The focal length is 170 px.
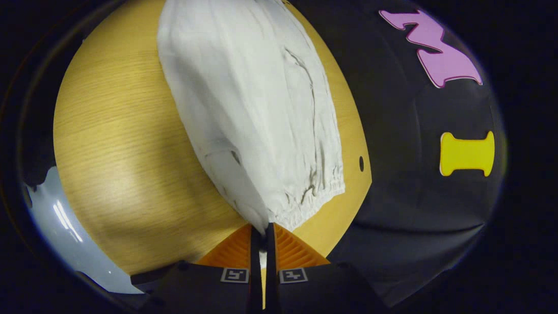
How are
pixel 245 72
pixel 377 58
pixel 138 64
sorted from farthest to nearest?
pixel 377 58
pixel 245 72
pixel 138 64

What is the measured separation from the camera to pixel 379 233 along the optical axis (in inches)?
23.98

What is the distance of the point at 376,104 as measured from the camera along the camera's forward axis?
482mm

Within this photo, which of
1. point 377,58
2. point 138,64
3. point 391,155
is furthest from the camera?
point 391,155

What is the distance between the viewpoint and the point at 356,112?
1.735 ft

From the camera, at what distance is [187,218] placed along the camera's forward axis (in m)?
0.12

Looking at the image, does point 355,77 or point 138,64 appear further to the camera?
point 355,77

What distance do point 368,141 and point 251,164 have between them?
56.5cm

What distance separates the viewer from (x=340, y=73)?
487 mm

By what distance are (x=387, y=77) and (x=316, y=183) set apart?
48.3 cm

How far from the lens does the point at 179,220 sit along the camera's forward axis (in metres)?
0.12

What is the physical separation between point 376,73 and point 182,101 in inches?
22.88

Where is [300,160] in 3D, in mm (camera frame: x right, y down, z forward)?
(32, 6, 238)

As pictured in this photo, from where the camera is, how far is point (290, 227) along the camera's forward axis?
0.21 m

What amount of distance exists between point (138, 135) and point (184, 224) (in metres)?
0.10

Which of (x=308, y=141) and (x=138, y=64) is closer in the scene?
(x=138, y=64)

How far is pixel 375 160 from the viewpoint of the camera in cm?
58.8

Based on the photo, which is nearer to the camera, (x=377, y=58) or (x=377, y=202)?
(x=377, y=58)

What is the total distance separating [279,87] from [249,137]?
4.20 inches

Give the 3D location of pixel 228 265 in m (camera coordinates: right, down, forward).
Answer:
(-0.025, 0.068, 0.068)

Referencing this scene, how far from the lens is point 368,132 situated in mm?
559

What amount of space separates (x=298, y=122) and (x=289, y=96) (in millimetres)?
48

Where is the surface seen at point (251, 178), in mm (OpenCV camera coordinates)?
(-29, 27, 173)
